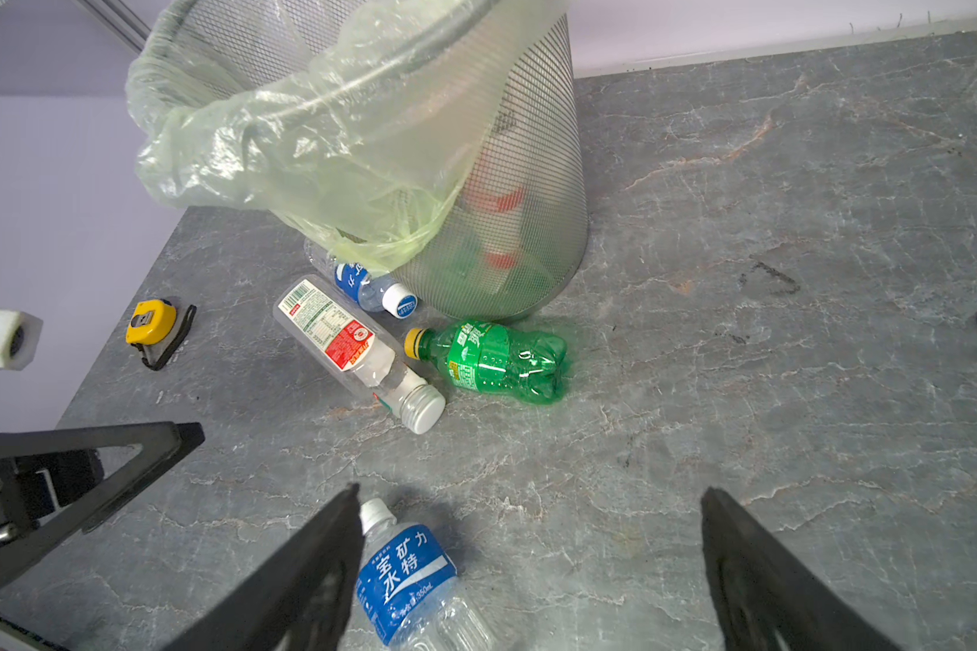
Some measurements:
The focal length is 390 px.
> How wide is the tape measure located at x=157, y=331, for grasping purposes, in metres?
approximately 0.080 m
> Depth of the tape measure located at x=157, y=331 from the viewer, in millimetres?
approximately 532 mm
